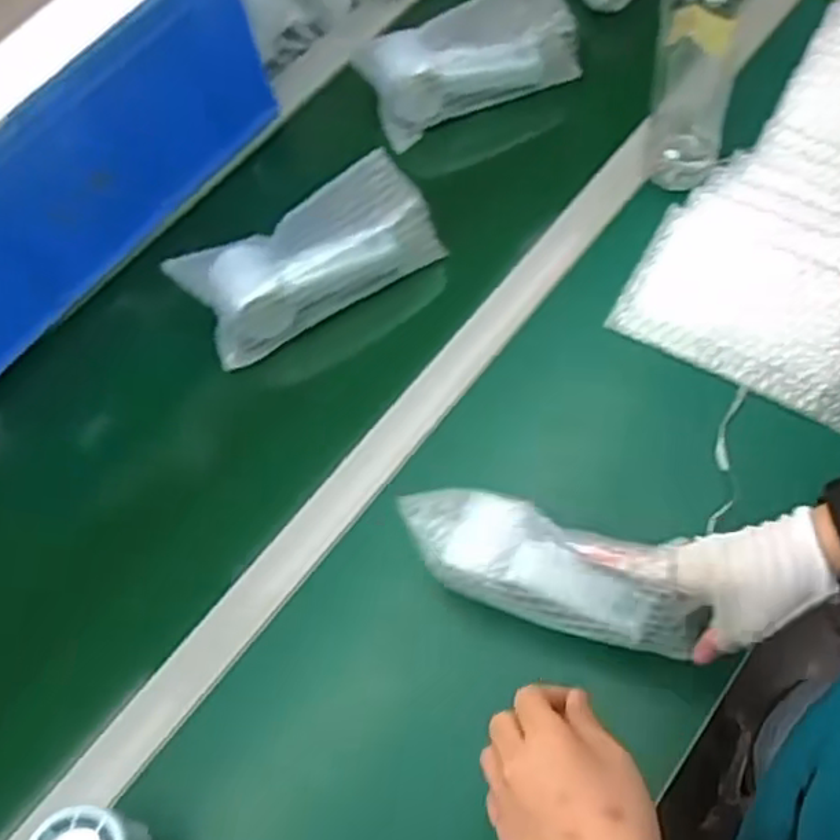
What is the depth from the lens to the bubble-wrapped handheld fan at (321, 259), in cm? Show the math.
Opposite edges: (199, 302), (419, 187)
Actual size parallel to the image plane ≈ 21.2 cm
Size in the image = √((419 − 199)² + (302 − 187)²) = 248 px
Focal length ≈ 800 px
Depth = focal length × actual size / size in the image = 800 × 21.2 / 248 = 68.4 cm
